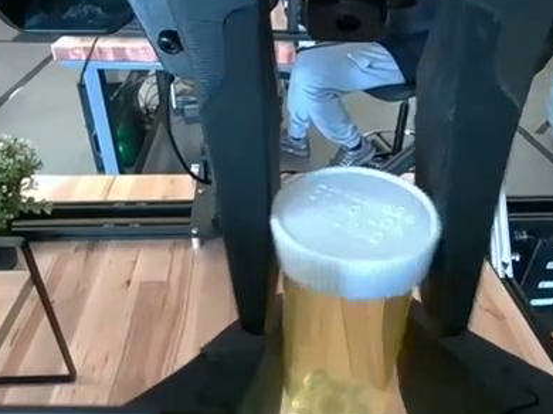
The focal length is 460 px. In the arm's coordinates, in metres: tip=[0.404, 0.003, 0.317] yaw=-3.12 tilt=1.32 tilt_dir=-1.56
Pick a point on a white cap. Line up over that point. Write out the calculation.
White cap: pixel (355, 234)
Where the gripper would land: (347, 317)
Offset right in the image ≈ -0.003 m
Offset up in the image ≈ -0.015 m (measured parallel to the ground, though from here the point appears above the landing spot)
Image right, in the arm's axes = (cos(yaw), sin(yaw)) = (cos(-3.12), sin(-3.12)) = (-1.000, -0.022)
Image up, in the arm's axes = (-sin(yaw), cos(yaw)) = (0.022, -1.000)
Move = offset right × image right + offset up × image up = -0.003 × (-1.000, -0.022) + (-0.015) × (0.022, -1.000) = (0.003, 0.015) m
Goal = tip + move = (0.404, 0.003) + (0.003, 0.015) = (0.407, 0.018) m
Length of the move = √(0.003² + 0.015²) = 0.015 m
Lined up to begin with (within 0.02 m)? 0.015 < 0.02, so yes
